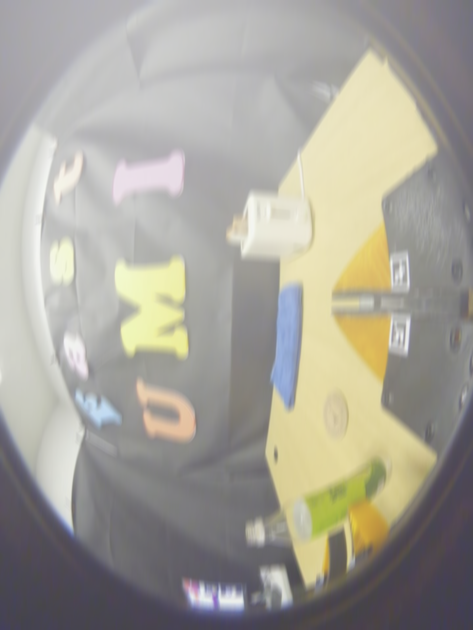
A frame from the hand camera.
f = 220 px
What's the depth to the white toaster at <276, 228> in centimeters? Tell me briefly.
Somewhere near 41.4 cm.
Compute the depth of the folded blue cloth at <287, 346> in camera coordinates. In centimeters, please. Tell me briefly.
Around 55.9 cm.
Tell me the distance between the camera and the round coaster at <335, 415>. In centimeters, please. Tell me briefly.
About 30.9 cm from the camera.
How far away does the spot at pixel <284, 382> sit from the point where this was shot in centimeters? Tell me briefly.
The camera is 56.8 cm from the spot at pixel <284, 382>.
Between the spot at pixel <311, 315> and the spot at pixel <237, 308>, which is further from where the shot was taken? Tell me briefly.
The spot at pixel <237, 308>, it's more distant.
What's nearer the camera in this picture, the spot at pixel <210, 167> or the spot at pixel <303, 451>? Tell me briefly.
That's the spot at pixel <303, 451>.
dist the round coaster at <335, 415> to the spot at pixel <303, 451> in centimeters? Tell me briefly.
About 21.1 cm, straight-line.
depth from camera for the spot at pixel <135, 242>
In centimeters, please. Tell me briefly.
60.4 cm, roughly.
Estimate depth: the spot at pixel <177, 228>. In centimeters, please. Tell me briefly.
60.0 cm.
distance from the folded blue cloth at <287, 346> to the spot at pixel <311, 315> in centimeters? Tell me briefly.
Close to 13.9 cm.
